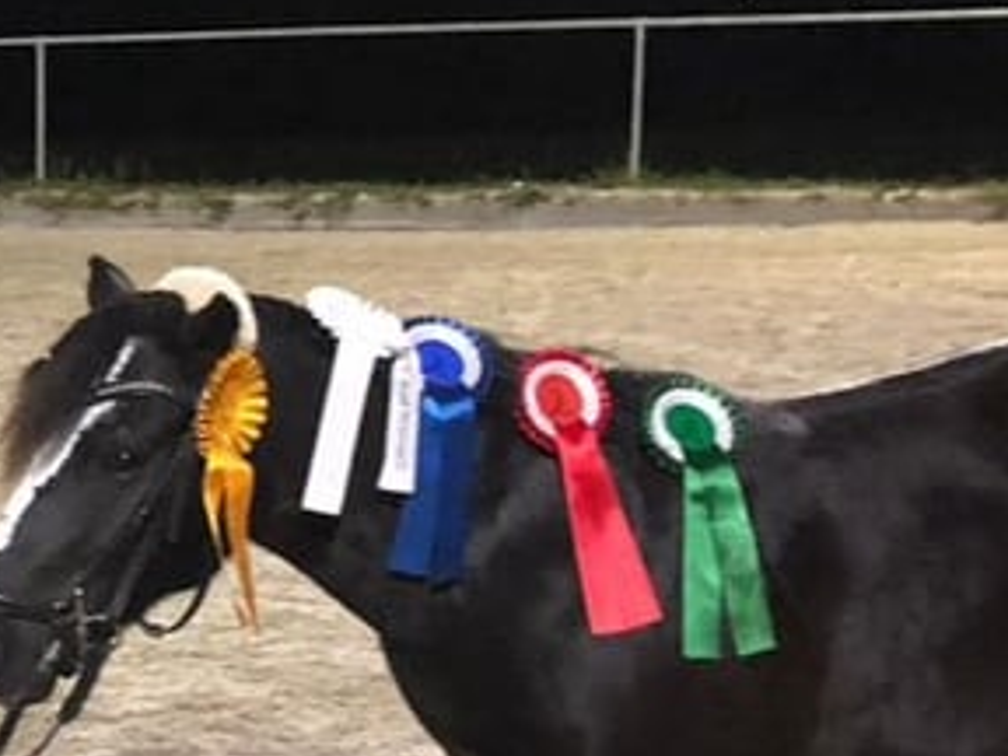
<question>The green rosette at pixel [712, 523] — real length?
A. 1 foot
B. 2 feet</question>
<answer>A. 1 foot</answer>
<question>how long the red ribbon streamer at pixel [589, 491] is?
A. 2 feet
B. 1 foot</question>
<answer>B. 1 foot</answer>
